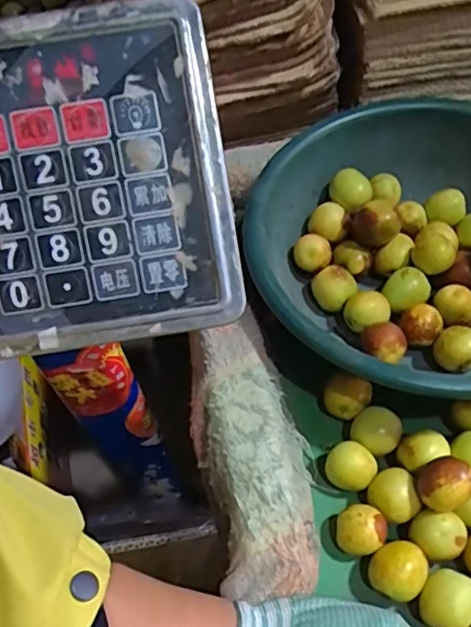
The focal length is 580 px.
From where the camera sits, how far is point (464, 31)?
0.49 m

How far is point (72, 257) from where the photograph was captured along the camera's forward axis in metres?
0.28

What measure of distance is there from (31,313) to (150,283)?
0.06 m

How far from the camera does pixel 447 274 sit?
1.563ft

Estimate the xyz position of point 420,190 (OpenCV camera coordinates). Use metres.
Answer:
(0.172, -0.111, 0.552)

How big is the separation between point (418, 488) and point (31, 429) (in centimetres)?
50.2

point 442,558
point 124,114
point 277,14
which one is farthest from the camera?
point 277,14

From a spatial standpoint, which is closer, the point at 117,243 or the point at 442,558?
the point at 117,243

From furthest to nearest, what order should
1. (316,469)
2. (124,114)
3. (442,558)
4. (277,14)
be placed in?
(277,14) → (316,469) → (442,558) → (124,114)

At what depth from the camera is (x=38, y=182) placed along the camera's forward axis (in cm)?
27.7

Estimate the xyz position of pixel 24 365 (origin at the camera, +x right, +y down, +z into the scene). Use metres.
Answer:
(-0.266, 0.068, 0.736)

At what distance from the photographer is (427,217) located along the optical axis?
51.8 cm

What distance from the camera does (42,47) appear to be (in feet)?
0.90

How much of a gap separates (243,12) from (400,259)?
0.22 metres

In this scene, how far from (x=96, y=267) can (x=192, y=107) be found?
0.09 m

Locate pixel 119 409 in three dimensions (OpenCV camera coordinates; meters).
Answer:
(-0.093, 0.078, 0.464)

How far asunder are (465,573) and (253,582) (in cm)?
13.2

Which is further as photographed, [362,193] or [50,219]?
[362,193]

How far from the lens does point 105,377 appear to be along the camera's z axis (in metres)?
0.43

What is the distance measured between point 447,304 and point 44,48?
0.33m

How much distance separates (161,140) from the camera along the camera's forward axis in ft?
0.91

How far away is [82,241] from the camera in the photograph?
0.28m

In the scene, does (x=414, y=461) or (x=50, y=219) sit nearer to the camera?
(x=50, y=219)
